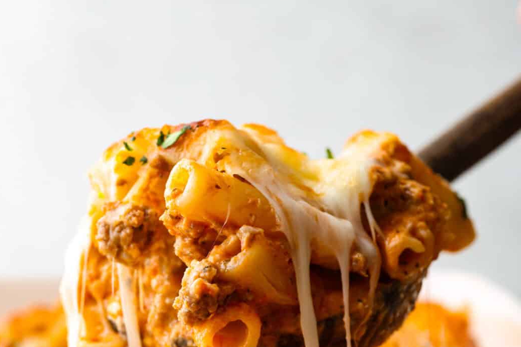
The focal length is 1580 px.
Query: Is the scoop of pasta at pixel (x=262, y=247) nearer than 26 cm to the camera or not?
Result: Nope
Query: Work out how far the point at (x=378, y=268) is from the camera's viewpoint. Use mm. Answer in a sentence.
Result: The estimated depth of the point at (x=378, y=268) from the camera is 369 mm.
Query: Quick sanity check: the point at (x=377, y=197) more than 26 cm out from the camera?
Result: Yep
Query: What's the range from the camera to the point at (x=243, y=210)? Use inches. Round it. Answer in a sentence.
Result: From the viewpoint of this photo, the point at (x=243, y=210) is 14 in away.
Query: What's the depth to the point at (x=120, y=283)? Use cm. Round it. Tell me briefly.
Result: The point at (x=120, y=283) is at a depth of 39 cm.
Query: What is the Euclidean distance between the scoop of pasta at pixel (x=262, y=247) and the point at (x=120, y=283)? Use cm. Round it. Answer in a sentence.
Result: A string stretched from the scoop of pasta at pixel (x=262, y=247) to the point at (x=120, y=283) would measure 5 cm.
